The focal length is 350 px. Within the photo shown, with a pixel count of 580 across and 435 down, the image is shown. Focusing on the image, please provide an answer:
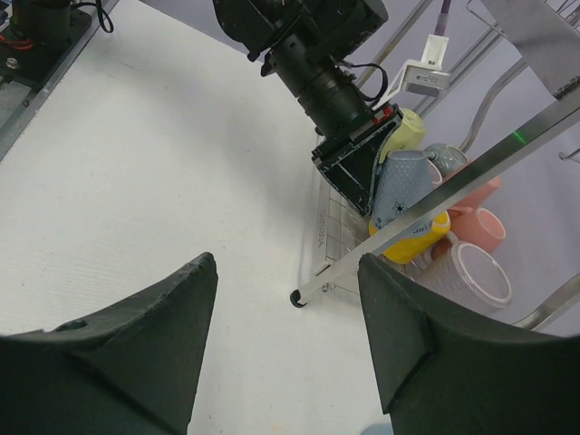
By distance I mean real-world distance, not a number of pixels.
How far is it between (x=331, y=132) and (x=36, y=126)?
0.345m

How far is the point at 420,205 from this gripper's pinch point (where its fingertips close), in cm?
19.6

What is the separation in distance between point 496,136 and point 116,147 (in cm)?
67.4

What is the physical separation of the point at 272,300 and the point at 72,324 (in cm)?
37.0

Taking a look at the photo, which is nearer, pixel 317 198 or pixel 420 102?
pixel 317 198

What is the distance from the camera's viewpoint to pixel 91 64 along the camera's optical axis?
509mm

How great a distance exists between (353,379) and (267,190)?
0.289 meters

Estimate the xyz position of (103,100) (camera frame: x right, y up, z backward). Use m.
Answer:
(-0.259, 0.166, -0.483)

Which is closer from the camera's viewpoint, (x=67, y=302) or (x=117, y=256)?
(x=67, y=302)

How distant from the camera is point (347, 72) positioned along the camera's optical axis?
35.9 centimetres

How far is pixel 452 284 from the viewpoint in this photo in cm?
44.9

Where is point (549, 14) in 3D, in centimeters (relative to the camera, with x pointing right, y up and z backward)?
(19.3, 15.3, -26.1)

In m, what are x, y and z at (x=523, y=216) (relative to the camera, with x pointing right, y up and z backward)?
(0.404, 0.007, -0.608)

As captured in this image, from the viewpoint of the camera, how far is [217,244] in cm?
44.5

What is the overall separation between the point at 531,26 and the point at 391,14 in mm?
566

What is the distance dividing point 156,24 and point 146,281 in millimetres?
510

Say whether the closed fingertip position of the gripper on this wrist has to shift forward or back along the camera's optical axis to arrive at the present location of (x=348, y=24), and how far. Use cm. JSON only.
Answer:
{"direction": "forward", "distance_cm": 16.3}

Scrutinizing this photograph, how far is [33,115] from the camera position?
419mm

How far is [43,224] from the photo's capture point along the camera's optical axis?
0.355m

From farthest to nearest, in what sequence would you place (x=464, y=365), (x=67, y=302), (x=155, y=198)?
(x=155, y=198) > (x=67, y=302) > (x=464, y=365)

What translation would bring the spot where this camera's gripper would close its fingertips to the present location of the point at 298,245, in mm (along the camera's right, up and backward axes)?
(12, -19, -364)

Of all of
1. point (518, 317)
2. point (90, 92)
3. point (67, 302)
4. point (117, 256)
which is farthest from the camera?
point (518, 317)

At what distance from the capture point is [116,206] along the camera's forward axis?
406mm

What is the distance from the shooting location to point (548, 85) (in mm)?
235

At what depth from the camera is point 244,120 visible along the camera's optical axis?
0.613 m

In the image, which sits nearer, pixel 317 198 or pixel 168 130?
pixel 168 130

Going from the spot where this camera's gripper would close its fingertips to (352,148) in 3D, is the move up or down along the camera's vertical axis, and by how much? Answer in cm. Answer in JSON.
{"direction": "up", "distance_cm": 9.3}
